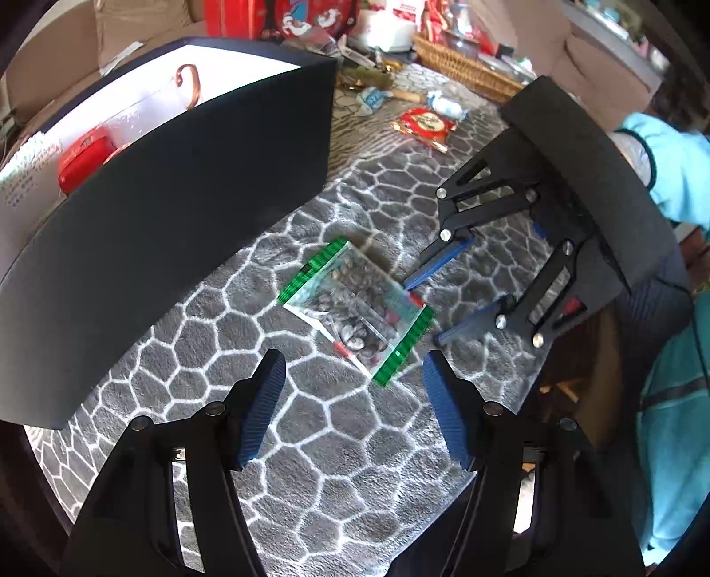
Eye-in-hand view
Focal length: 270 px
If I'm looking through this camera, how far away is the dark box at 186,195?
=> 119 millimeters
If I drew a straight line from the spot at 129,234 to the spot at 495,406, how long would it be?
=> 173 millimeters
What's the distance to the wicker basket at 466,69 from the camera position?
=> 371 millimeters
Let me know the depth of the red round snack pack at 423,124.
=> 269 millimeters
Need the farther of the spot at 432,102 and the copper hook at 195,85 from the camera.
=> The spot at 432,102
